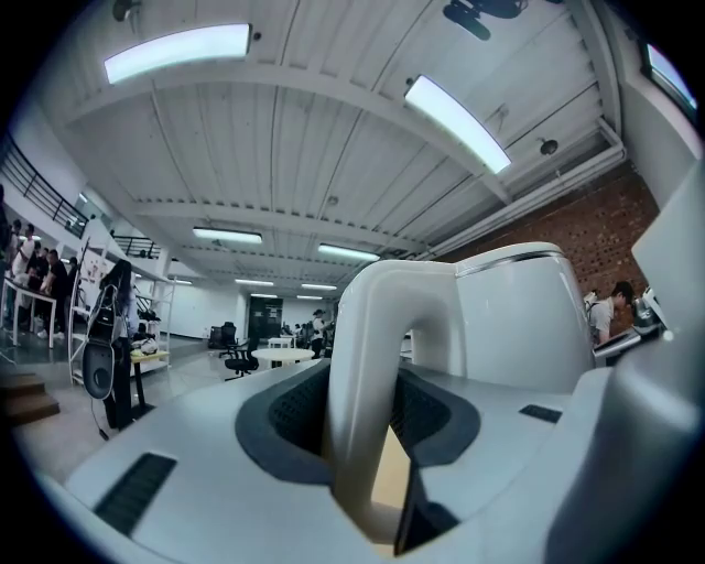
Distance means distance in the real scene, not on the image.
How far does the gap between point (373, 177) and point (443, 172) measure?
33.96 inches

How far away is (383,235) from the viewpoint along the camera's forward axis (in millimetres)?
3148

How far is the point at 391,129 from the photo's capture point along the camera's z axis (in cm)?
123.6

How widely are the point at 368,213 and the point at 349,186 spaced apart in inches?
25.15

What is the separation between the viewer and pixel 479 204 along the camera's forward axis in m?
2.152

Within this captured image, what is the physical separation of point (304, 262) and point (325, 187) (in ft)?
8.637

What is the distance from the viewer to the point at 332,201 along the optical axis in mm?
2254

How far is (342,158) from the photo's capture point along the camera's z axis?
1577mm

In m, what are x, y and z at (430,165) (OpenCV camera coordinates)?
(0.871, -1.319, 1.618)

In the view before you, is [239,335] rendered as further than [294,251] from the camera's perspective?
Yes

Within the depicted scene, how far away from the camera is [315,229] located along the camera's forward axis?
266.3cm

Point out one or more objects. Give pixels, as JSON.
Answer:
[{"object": "handle", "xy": [373, 364]}]

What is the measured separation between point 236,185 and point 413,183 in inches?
91.97

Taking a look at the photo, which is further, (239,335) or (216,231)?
(239,335)

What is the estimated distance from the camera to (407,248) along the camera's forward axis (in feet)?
11.059

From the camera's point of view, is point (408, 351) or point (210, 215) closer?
point (210, 215)

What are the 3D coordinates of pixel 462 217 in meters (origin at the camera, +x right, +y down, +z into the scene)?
(1.886, -1.089, 2.544)

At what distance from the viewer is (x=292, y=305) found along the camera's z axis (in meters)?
5.351
